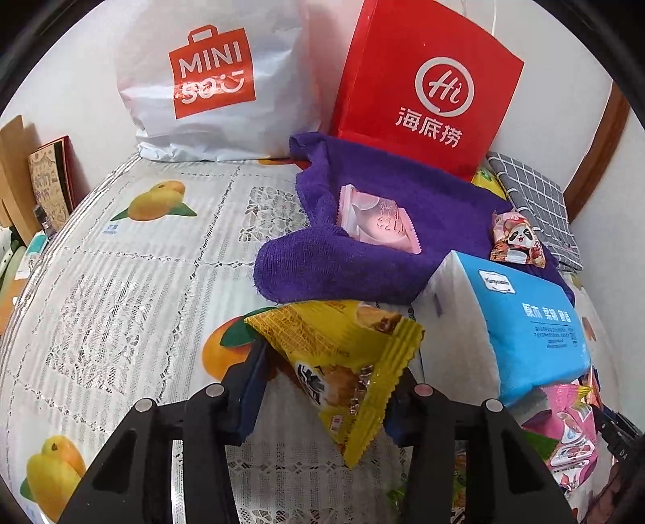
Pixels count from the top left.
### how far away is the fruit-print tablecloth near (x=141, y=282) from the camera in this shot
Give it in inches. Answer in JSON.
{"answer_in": 5.2}

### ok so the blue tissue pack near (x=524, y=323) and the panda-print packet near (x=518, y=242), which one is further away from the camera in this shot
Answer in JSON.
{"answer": "panda-print packet"}

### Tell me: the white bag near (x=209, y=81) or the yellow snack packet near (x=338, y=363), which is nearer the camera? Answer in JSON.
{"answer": "yellow snack packet"}

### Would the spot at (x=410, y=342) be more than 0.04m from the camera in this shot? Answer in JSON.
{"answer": true}

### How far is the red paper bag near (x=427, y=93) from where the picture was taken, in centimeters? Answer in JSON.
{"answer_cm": 21.6}

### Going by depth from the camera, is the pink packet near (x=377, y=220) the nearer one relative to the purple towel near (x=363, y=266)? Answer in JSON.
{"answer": false}

